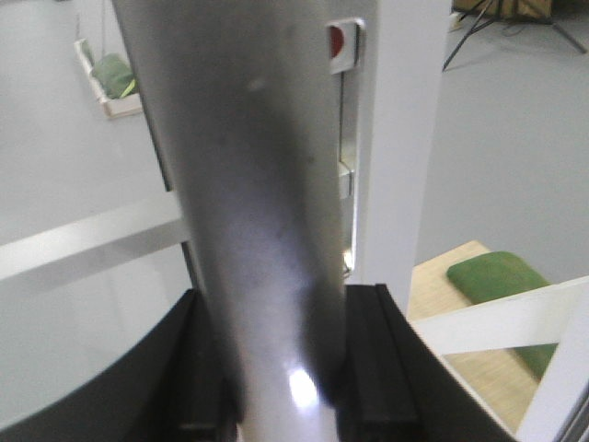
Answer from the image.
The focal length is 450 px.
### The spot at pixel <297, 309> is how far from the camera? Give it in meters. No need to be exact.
Roughly 0.09m.

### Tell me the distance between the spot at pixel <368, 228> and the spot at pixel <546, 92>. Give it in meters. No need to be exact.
I get 2.19m.

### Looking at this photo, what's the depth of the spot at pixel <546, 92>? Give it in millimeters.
Looks like 2086mm.

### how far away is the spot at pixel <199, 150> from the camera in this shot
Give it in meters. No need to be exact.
I'd estimate 0.07m.

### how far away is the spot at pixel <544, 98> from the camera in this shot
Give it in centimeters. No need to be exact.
It's 205cm away.

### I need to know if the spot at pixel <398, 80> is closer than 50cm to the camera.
Yes.

